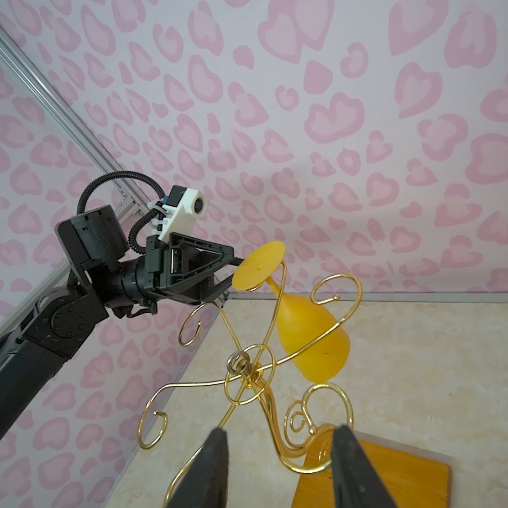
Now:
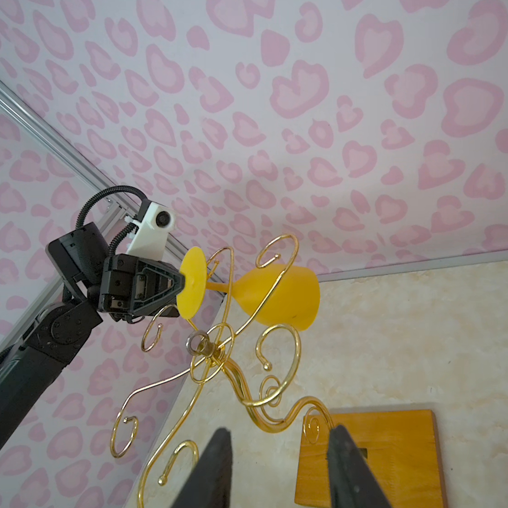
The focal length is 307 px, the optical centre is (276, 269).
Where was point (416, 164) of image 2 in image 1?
[435, 202]
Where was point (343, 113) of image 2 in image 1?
[373, 147]
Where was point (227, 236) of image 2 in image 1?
[237, 244]
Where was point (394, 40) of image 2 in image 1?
[432, 89]
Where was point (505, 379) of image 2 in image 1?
[504, 416]
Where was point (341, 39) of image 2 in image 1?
[383, 80]
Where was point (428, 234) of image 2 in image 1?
[436, 269]
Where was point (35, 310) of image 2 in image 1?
[38, 296]
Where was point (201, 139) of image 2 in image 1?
[229, 150]
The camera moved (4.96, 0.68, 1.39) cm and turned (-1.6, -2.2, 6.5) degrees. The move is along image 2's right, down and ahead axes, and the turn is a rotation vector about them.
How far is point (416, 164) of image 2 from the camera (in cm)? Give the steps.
Same point in image 1: (435, 202)
Lens distortion: small, but non-square pixels can throw off triangulation
Depth ≈ 47.3 cm
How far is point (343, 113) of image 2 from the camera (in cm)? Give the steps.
Same point in image 1: (373, 147)
Lens distortion: small, but non-square pixels can throw off triangulation
Depth ≈ 45.8 cm
